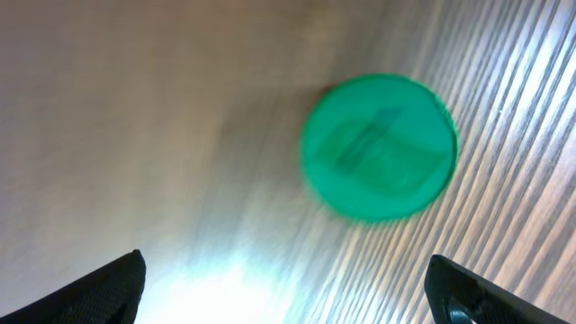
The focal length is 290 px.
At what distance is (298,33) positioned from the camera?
7.52 inches

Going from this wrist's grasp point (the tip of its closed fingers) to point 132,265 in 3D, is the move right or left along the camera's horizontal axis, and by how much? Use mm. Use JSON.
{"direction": "left", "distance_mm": 46}

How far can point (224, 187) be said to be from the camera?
0.220 m

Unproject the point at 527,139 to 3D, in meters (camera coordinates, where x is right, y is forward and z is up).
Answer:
(0.157, 0.187, 0.014)

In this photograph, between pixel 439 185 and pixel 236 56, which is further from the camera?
pixel 236 56

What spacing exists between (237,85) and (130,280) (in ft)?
0.482

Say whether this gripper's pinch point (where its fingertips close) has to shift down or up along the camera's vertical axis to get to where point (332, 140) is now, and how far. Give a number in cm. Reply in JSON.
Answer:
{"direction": "up", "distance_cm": 4.3}

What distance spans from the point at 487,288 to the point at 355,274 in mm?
161

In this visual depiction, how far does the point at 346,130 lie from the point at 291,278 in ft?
0.501

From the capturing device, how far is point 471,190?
0.648ft

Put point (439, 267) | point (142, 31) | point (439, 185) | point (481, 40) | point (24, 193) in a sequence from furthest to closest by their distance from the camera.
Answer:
1. point (24, 193)
2. point (142, 31)
3. point (481, 40)
4. point (439, 185)
5. point (439, 267)

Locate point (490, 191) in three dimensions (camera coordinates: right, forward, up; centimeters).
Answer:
(13.9, 19.6, -2.1)

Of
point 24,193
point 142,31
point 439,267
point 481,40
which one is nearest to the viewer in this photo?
point 439,267

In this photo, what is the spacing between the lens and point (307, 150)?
0.123 m

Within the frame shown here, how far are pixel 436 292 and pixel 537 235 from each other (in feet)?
0.551

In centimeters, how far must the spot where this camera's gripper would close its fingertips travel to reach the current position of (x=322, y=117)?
6.0

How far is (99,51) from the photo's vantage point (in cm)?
21.0

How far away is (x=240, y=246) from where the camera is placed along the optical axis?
0.228 metres

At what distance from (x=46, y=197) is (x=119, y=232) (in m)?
0.070

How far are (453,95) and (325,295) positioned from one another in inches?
6.74

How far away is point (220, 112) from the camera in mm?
209

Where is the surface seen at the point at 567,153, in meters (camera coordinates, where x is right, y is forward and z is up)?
(0.181, 0.186, 0.005)

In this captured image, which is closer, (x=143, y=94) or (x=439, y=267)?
(x=439, y=267)

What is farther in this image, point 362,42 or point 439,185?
point 362,42

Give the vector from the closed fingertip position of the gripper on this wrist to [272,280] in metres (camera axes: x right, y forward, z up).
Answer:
(-0.010, 0.135, -0.060)

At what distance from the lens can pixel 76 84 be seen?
21.8 cm

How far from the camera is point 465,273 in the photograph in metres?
0.077
